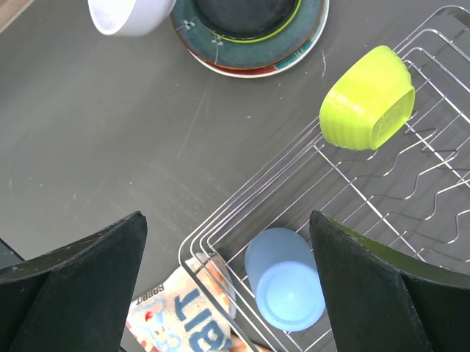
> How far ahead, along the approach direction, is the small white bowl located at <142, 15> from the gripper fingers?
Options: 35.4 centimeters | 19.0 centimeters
19.0 centimeters
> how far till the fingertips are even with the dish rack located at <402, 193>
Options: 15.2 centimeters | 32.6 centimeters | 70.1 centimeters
15.2 centimeters
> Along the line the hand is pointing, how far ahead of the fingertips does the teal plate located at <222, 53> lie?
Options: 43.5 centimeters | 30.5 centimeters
30.5 centimeters
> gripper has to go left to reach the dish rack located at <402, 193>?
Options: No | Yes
No
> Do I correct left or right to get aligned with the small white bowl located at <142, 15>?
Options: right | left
left
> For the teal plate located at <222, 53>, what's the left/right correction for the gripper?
left: 1.2 centimeters
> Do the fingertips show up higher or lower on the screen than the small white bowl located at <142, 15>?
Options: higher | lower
lower
